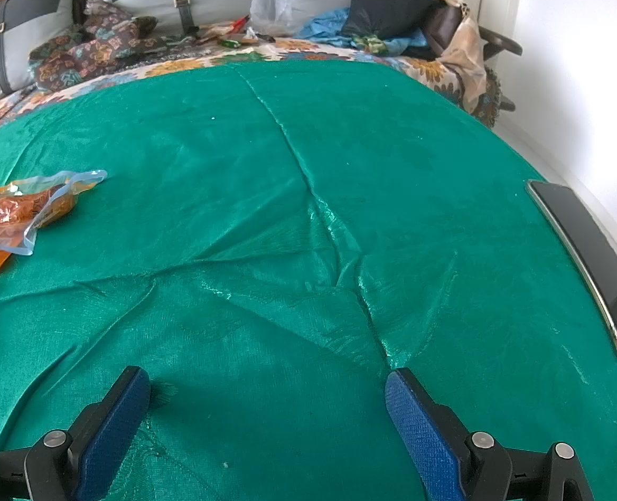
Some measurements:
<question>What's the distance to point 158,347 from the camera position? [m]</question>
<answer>0.114</answer>
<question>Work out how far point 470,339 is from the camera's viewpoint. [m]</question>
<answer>0.131</answer>
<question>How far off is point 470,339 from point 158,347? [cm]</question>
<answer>13.5</answer>
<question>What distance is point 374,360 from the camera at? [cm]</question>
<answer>12.1</answer>
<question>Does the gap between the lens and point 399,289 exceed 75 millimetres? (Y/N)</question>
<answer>Y</answer>
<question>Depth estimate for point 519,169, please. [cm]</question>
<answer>25.7</answer>
